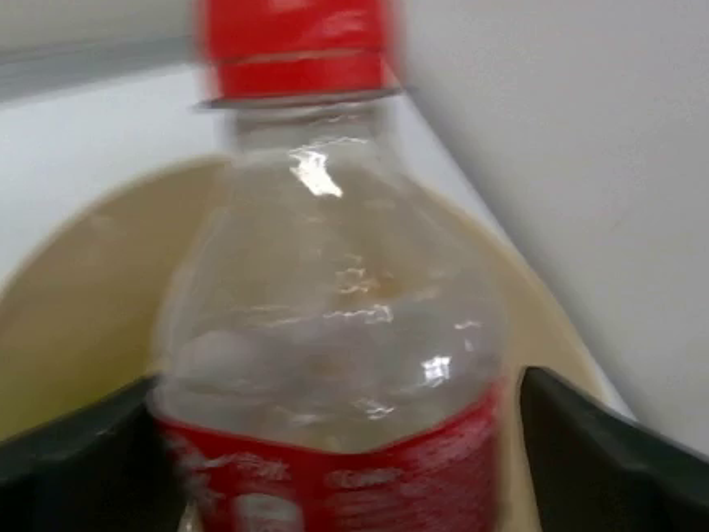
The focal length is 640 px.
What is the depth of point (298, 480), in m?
0.103
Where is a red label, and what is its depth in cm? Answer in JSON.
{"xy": [309, 529], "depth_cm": 10.5}
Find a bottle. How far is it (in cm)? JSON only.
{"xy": [327, 394], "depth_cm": 10.6}
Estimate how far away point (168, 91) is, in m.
0.534
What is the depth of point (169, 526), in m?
0.126
